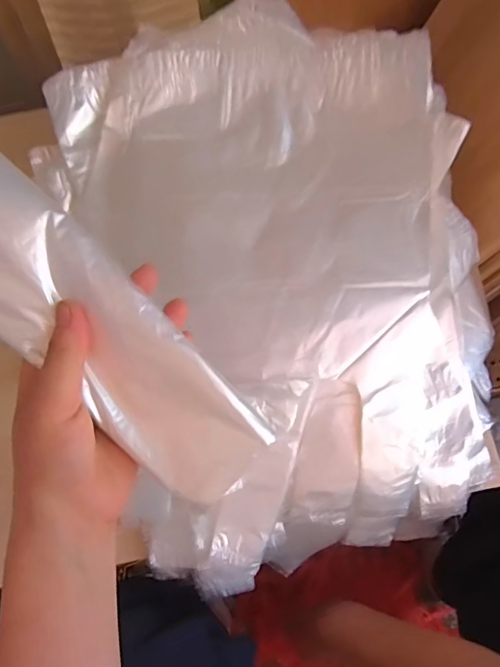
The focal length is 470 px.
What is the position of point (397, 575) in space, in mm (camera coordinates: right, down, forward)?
(216, 356, 644)

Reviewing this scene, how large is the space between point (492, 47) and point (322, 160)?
0.734 ft

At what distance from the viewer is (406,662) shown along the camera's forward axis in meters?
0.339

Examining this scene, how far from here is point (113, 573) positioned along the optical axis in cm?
26.7

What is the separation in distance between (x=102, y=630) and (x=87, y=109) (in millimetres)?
401

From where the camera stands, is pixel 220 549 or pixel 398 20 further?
pixel 398 20

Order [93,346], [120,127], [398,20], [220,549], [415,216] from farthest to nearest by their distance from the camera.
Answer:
[398,20]
[120,127]
[415,216]
[220,549]
[93,346]

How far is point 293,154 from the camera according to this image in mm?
412

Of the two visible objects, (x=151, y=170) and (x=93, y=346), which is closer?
(x=93, y=346)

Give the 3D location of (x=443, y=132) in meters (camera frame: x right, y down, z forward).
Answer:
(0.152, -0.154, 0.390)

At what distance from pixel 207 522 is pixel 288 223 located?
0.245 metres

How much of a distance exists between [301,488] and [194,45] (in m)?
0.364

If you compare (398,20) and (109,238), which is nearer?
(109,238)

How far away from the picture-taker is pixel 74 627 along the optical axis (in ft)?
0.770

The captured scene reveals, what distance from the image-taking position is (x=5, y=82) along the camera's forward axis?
24.95 inches

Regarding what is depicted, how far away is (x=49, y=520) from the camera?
0.762ft

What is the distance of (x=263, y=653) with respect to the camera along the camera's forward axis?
651 millimetres

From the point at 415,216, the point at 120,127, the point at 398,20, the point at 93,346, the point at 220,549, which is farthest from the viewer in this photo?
the point at 398,20

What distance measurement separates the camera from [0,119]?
0.653 meters

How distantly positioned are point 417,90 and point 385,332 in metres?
0.185

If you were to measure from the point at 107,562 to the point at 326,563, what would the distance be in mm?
523

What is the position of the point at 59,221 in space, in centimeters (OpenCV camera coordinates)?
(-9.8, -5.6, 26.1)

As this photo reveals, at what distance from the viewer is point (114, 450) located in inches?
10.57
